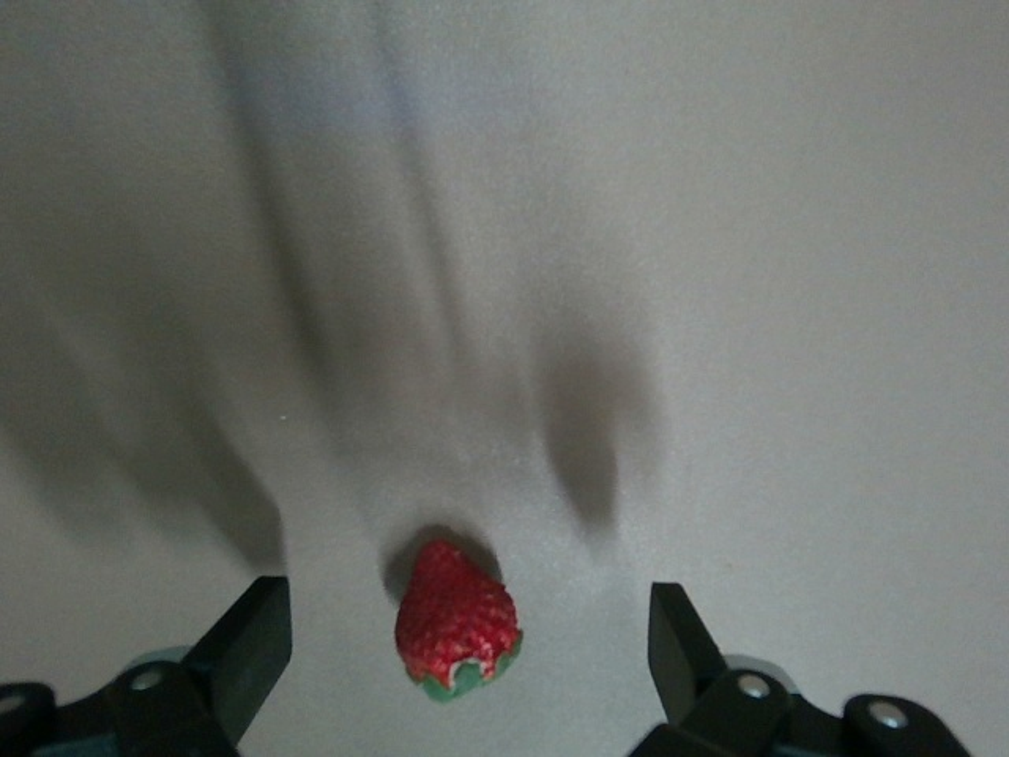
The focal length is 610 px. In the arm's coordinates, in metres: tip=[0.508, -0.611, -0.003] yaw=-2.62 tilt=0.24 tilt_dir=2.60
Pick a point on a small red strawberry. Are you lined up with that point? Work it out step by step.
Small red strawberry: pixel (457, 623)
Where the gripper would land: (471, 616)
Error right in the image ≈ -0.004 m
Error up in the image ≈ 0.014 m
Image right, in the arm's axes = (cos(yaw), sin(yaw)) = (cos(-2.62), sin(-2.62)) = (-0.867, -0.498)
Image up, in the arm's axes = (-sin(yaw), cos(yaw)) = (0.498, -0.867)
Move = error right * image right + error up * image up = -0.004 * (-0.867, -0.498) + 0.014 * (0.498, -0.867) = (0.010, -0.010) m
Target = tip + move = (0.508, -0.611) + (0.010, -0.010) = (0.518, -0.621) m
Length of the move = sqrt(0.010^2 + (-0.010)^2) = 0.014 m
Lined up (within 0.02 m)? 0.014 < 0.02, so yes
